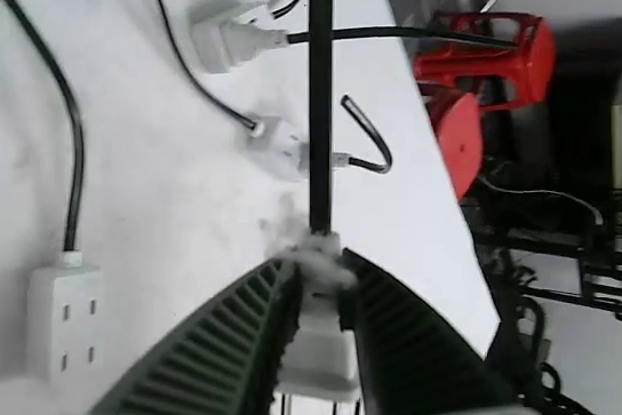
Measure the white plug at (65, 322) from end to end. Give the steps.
Actual size ≈ 6.4 cm
Edges: (65, 253), (65, 381)
Apparent size = 381 − 253 = 128 px
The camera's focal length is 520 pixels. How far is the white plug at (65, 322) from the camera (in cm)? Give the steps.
Depth = focal length × actual size / apparent size = 520 × 6.4 / 128 = 26.0 cm
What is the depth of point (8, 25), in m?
0.222
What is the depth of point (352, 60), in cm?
41.6
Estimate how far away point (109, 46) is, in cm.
25.7
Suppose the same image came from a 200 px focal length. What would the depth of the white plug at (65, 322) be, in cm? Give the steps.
Depth = focal length × actual size / apparent size = 200 × 6.4 / 128 = 10.0 cm
